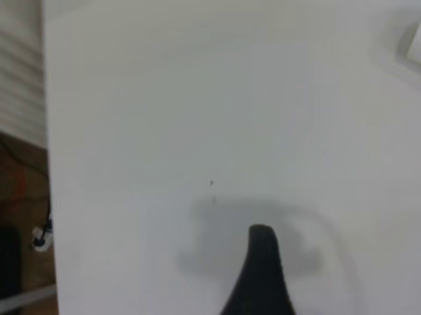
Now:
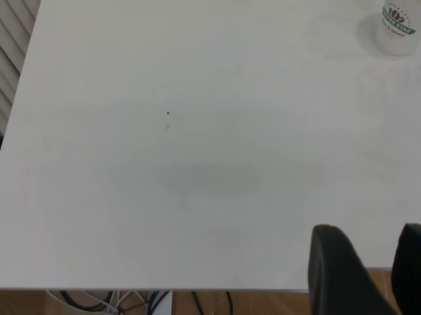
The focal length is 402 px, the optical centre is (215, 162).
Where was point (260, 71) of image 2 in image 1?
[301, 114]
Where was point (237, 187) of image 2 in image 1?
[299, 264]
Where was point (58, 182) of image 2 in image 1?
[118, 281]
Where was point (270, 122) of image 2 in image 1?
[322, 180]
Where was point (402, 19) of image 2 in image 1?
out of view
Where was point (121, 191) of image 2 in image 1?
[181, 284]
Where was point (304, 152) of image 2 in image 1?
[366, 213]
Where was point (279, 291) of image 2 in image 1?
out of view
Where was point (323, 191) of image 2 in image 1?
[393, 257]
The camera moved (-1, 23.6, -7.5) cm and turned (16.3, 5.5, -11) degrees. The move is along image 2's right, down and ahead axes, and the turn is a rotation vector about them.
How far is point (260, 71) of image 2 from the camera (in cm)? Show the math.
Match in image 1: (301, 114)
Lens distortion: small
Corrected for the turn = (301, 114) rotated by (-16.3, -5.5, 11) degrees = (259, 242)
Parallax in y = 242 - 71 = 171 px
Pixels from centre = 242 - 162 = 80 px
Depth = (focal length * move down - pixels from centre * move ahead) / parallax = (402 * 23.6 - 80 * (-7.5)) / 171 = (9487.2 - (-600)) / 171 = 10087.2 / 171 = 59.0 cm
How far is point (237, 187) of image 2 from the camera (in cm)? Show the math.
Match in image 1: (299, 264)
Lens distortion: small
Corrected for the turn = (299, 264) rotated by (-16.3, -5.5, 11) degrees = (232, 409)
Parallax in y = 409 - 187 = 222 px
Pixels from centre = 409 - 162 = 247 px
Depth = (focal length * move down - pixels from centre * move ahead) / parallax = (402 * 23.6 - 247 * (-7.5)) / 222 = (9487.2 - (-1852.5)) / 222 = 11339.7 / 222 = 51.1 cm
